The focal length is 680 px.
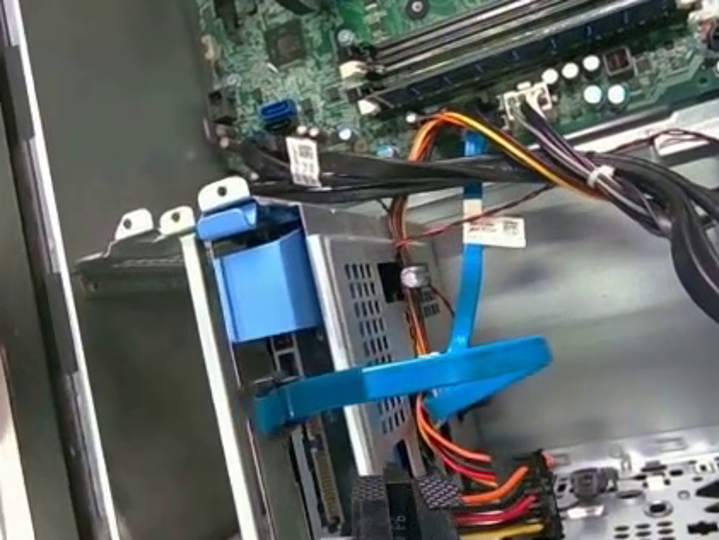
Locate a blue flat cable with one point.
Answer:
(405,380)

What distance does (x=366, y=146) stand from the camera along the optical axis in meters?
0.335

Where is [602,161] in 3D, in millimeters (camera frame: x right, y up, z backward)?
(90, 41, -251)

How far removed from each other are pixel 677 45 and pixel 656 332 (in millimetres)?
127

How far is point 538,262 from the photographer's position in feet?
1.073

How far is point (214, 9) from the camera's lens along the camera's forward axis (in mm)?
369

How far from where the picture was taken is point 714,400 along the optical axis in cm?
30.1

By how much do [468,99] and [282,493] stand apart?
7.70 inches

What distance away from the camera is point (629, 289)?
31.2 centimetres

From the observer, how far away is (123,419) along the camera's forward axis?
0.825 feet

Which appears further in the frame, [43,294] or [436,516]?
[43,294]

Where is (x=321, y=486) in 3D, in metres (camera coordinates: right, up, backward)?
(-0.011, -0.063, -0.200)

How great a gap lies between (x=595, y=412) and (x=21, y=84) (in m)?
0.275

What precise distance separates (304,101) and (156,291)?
4.95 inches

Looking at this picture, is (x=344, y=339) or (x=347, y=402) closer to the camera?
(x=347, y=402)

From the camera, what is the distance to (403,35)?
32.5cm

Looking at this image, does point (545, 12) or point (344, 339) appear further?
point (545, 12)

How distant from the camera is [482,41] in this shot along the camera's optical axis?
0.312m
